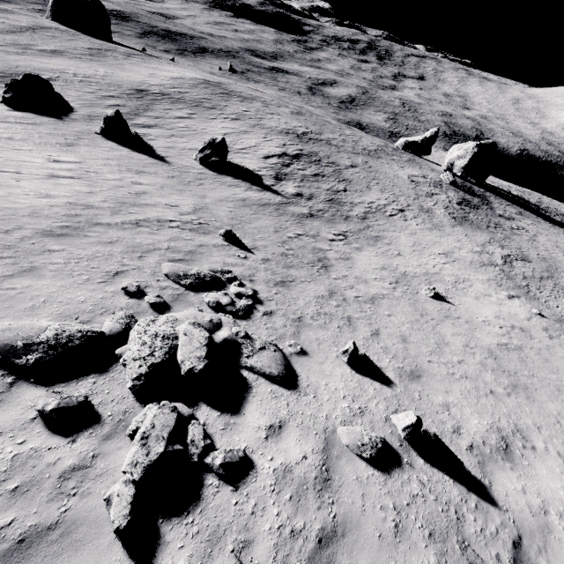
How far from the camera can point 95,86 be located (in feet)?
117

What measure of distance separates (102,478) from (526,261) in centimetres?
3039

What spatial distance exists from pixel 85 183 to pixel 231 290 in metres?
11.2

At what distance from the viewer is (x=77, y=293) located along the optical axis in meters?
7.76

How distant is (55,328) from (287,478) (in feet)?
19.0

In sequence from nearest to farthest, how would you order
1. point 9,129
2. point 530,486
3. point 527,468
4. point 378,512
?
point 378,512
point 530,486
point 527,468
point 9,129

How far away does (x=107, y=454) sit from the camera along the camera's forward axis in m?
4.69

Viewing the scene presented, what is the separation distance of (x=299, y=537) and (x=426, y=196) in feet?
113

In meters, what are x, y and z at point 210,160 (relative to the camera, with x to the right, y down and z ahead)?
(-5.93, -10.01, 23.30)

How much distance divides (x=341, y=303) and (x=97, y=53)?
215 ft

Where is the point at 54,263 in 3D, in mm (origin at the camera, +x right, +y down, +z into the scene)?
(-6967, -579, 8625)

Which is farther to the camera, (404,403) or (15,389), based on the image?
(404,403)

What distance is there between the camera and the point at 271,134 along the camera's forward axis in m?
35.2

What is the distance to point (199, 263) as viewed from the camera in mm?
11172

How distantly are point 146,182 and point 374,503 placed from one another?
1880cm

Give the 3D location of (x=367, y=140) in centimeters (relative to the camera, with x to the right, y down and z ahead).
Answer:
(1411, -2346, 4678)

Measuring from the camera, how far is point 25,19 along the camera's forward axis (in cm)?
5616

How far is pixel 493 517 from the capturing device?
5.81 metres

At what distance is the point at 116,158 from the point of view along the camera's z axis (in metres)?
20.3

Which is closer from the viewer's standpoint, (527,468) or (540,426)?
(527,468)

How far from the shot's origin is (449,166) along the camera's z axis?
46250 millimetres

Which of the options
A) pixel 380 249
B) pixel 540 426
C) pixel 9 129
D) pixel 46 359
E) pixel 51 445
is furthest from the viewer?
pixel 9 129
